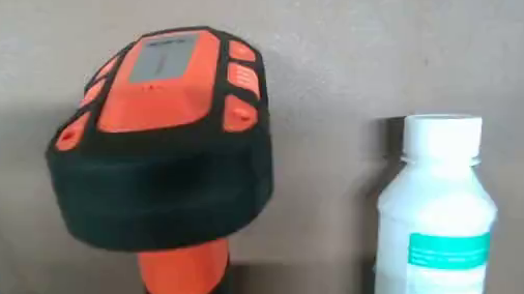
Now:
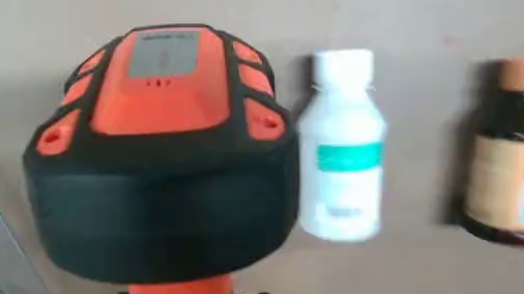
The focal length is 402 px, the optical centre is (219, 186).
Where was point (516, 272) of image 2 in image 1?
out of view
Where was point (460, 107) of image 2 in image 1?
out of view
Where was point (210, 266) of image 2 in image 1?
on the gripper
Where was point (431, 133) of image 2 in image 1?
out of view
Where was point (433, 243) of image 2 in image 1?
out of view
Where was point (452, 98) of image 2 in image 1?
out of view
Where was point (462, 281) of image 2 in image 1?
out of view
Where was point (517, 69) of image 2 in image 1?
out of view
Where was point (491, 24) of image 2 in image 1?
out of view
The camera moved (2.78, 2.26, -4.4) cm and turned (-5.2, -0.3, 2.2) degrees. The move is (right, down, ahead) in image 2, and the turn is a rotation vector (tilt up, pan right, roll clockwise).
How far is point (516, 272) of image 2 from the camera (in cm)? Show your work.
Same point in image 1: out of view, so can't triangulate
Estimated depth ≈ 26.8 cm
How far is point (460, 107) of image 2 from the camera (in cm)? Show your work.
Same point in image 1: out of view, so can't triangulate
Estimated depth ≈ 23.3 cm
